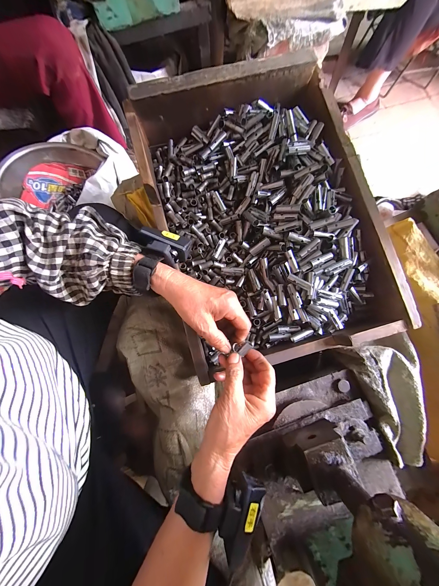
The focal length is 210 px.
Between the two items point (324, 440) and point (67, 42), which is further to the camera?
point (67, 42)

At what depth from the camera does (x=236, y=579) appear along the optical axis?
0.932 ft

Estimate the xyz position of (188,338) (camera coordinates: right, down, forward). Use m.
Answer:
(-0.047, 0.069, 0.314)

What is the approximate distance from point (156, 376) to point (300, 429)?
0.796 feet

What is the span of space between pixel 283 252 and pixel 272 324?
0.124m

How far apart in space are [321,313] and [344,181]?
220 millimetres

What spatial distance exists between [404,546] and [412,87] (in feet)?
5.553

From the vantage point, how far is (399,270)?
308mm

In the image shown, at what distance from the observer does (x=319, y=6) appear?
1.836 ft

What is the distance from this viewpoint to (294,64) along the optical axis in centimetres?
32.3

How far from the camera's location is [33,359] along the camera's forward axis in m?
0.256

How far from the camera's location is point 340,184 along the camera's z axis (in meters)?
0.345

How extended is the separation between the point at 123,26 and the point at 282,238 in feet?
2.391

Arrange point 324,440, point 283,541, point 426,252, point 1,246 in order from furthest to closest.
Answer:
point 426,252, point 283,541, point 324,440, point 1,246

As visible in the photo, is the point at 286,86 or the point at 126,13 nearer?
the point at 286,86

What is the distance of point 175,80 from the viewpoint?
0.996 feet

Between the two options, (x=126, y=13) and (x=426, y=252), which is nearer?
(x=426, y=252)

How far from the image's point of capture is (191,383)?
35.9 centimetres

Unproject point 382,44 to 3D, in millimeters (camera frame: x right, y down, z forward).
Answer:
(555, -845, 700)

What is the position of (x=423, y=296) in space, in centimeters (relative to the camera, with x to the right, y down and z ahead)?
(41.4, 0.7, 41.9)

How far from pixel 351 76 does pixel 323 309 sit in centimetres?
144.7

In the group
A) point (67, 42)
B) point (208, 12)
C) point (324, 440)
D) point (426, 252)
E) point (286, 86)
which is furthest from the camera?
point (208, 12)

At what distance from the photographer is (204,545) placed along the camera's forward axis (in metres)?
0.219
